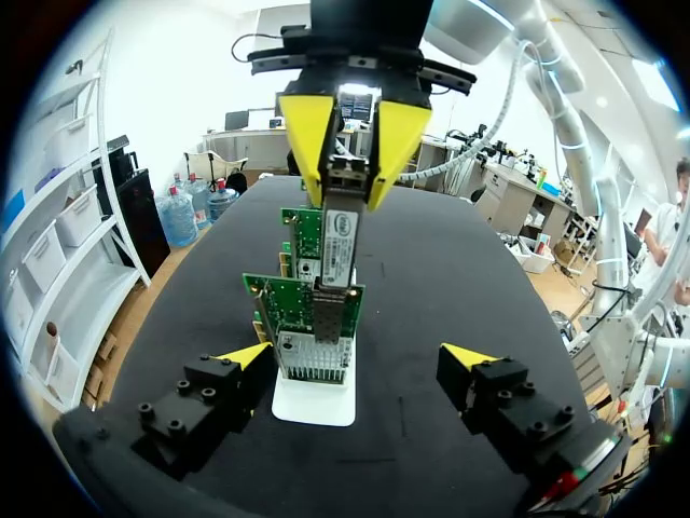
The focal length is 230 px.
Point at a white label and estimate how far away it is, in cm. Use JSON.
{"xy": [341, 223], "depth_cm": 9.4}
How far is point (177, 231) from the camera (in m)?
1.353
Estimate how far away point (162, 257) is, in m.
1.251
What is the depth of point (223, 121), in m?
2.199
